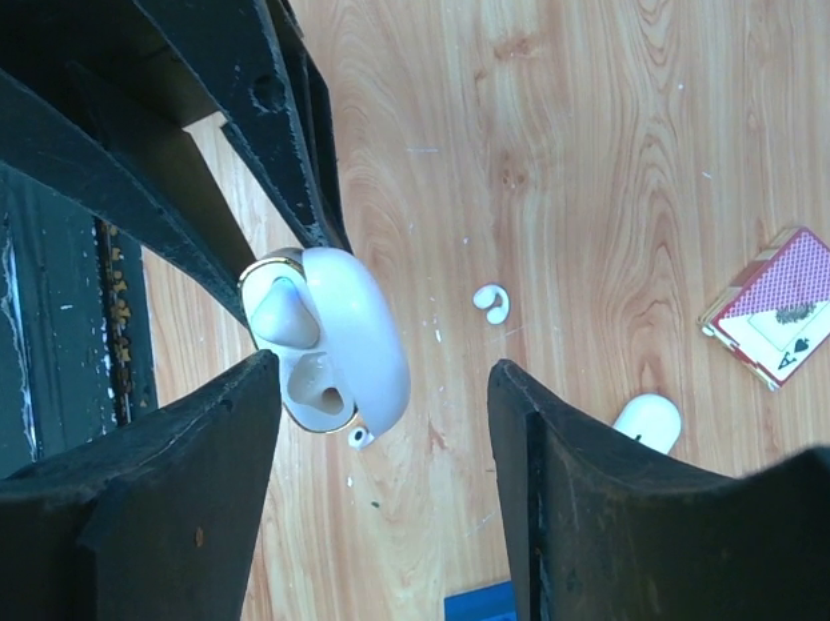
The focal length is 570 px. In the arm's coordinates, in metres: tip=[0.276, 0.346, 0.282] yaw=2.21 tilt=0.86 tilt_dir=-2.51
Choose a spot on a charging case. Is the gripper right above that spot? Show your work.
Charging case: at (318, 315)
Where the gripper would land: (382, 366)
Offset right in the image: about -0.016 m
Offset up in the image: about 0.013 m
Image right, in the arm's axes = (cos(yaw), sin(yaw)) = (cos(2.21), sin(2.21)) = (-0.597, 0.803)
Image up, in the arm's axes = (-sin(yaw), cos(yaw)) = (-0.803, -0.597)
Move = offset right * image right + offset up * image up = -0.016 * (-0.597, 0.803) + 0.013 * (-0.803, -0.597) = (-0.001, -0.021) m
Target = tip + move = (0.276, 0.346) + (-0.001, -0.021) = (0.275, 0.325) m
Length of the move = sqrt((-0.001)^2 + (-0.021)^2) = 0.021 m
Lined up (within 0.02 m)? 0.021 >= 0.02, so no
